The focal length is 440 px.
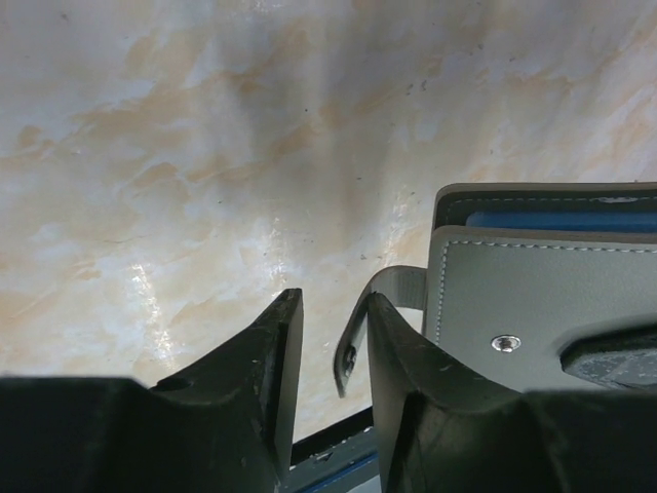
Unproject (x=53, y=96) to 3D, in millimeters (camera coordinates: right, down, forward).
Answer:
(-73, -40, 118)

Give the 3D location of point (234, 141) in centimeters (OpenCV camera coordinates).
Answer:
(-3.2, -3.6, 15.2)

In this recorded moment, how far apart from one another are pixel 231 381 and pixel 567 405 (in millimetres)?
56

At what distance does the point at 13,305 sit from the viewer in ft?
0.495

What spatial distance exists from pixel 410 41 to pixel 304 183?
6.5cm

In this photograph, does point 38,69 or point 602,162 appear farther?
point 602,162

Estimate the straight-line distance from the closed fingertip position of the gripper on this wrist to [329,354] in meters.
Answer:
0.133

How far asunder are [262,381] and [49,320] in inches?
4.95

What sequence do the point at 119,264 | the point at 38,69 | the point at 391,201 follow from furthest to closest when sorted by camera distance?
the point at 391,201
the point at 119,264
the point at 38,69

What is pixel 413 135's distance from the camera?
0.624 feet

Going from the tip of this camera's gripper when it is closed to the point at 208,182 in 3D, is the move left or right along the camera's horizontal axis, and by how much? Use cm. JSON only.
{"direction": "left", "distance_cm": 4.3}

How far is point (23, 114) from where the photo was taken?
0.384ft

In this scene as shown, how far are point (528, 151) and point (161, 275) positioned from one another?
0.640ft

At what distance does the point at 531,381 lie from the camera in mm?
155

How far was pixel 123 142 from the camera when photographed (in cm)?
13.4

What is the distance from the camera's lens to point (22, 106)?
0.380ft

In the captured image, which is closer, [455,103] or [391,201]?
[455,103]

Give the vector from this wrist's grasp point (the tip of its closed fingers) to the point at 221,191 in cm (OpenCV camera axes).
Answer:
(-4.0, -3.9, 1.3)

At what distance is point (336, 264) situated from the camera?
0.724ft

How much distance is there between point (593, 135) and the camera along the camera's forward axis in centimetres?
25.9

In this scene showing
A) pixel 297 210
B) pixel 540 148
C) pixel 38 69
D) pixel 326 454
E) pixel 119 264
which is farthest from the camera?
pixel 326 454

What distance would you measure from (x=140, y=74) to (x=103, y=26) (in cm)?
1.5

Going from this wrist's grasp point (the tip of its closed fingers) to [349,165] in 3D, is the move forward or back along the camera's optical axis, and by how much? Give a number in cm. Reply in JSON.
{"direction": "forward", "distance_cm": 3.5}

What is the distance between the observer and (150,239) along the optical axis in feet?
0.526

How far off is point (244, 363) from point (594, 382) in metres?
0.119

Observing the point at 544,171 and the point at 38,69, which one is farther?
the point at 544,171

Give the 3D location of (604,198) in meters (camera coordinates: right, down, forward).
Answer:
(0.068, -0.012, 0.109)
